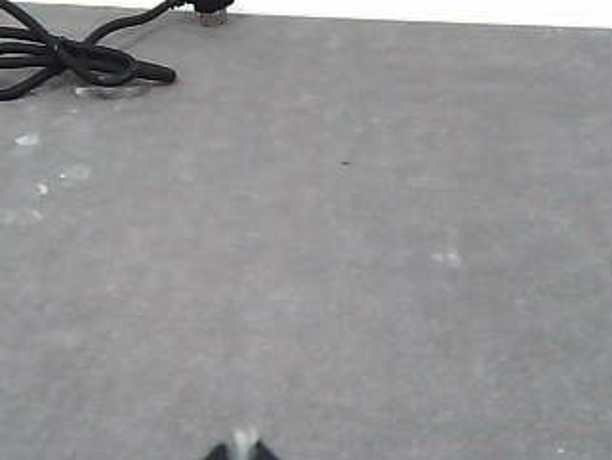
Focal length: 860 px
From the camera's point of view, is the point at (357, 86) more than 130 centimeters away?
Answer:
Nope
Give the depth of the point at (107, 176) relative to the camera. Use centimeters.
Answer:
46.3
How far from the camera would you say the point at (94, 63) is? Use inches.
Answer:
22.2
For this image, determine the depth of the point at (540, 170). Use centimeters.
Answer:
50.3
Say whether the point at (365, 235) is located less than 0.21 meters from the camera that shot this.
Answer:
Nope
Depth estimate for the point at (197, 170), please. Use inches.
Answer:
18.7
